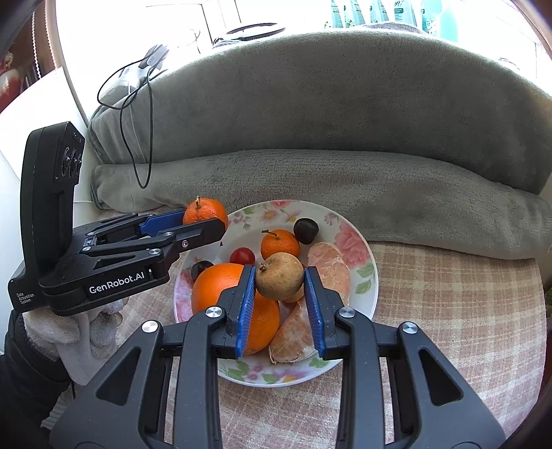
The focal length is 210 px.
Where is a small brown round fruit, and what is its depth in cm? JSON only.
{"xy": [279, 275], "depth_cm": 10.7}
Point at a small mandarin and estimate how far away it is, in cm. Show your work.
Position in the image: (279, 244)
Edges: (260, 245), (298, 242)
Apparent size = sqrt((298 - 260)^2 + (245 - 242)^2) = 38 px
Actual size: about 3.5 cm
Depth = focal length * actual size / apparent size = 210 * 3.5 / 38 = 19.3 cm
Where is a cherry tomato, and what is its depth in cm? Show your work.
Position in the image: (242, 256)
Edges: (230, 256), (255, 256)
Apparent size = 255 - 230 = 25 px
Actual size: about 2.4 cm
Depth = focal length * actual size / apparent size = 210 * 2.4 / 25 = 20.2 cm
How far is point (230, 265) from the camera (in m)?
0.155
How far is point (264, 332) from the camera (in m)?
0.124
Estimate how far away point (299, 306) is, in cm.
14.1
